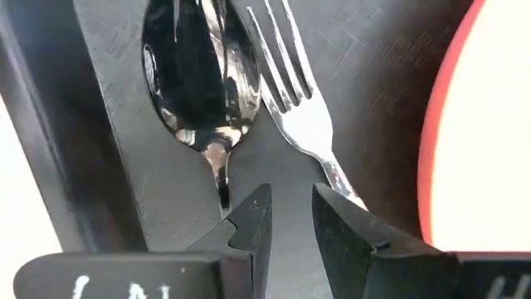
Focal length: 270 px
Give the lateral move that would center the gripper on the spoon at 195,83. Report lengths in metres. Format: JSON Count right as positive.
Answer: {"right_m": -0.038}
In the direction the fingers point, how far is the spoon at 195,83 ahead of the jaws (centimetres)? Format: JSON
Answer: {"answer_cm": 1.0}
